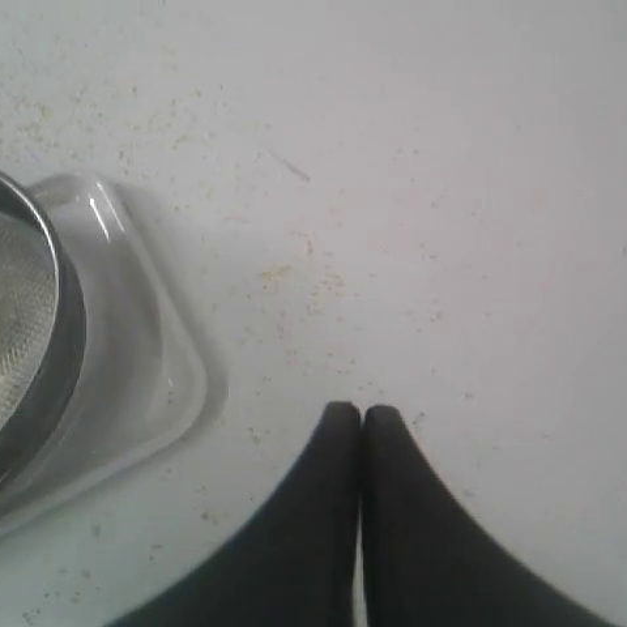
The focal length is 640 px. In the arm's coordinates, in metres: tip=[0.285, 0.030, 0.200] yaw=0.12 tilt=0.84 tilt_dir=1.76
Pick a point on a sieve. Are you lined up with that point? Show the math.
Sieve: pixel (17, 310)
Where the gripper would land if lowered straight down: (382, 559)
Gap right in the image: about -0.198 m
Gap up in the image: about 0.123 m
Image right, in the arm's axes = (cos(yaw), sin(yaw)) = (cos(0.12), sin(0.12)) = (0.993, 0.120)
Image up, in the arm's axes = (-sin(yaw), cos(yaw)) = (-0.120, 0.993)
Move = gap right * image right + gap up * image up = -0.198 * (0.993, 0.120) + 0.123 * (-0.120, 0.993) = (-0.211, 0.098) m
Goal = tip + move = (0.285, 0.030) + (-0.211, 0.098) = (0.074, 0.128) m
Distance to move = sqrt((-0.211)^2 + 0.098^2) = 0.233 m
Lined up (within 0.02 m)? 0.233 >= 0.02, so no
